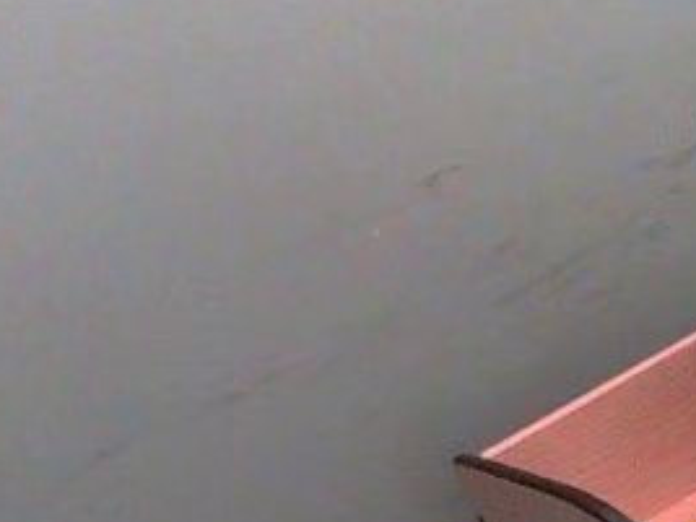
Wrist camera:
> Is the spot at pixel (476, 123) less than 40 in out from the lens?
yes
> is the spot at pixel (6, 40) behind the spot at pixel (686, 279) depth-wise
no
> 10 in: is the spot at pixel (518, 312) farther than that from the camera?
yes
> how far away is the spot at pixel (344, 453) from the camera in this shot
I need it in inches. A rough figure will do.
18 in
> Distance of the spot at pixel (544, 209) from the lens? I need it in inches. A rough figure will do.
20 in
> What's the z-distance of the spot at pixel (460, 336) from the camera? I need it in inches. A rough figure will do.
19 in
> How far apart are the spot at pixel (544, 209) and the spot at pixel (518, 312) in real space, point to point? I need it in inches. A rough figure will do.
2 in
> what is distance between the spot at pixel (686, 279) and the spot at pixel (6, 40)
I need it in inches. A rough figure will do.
14 in
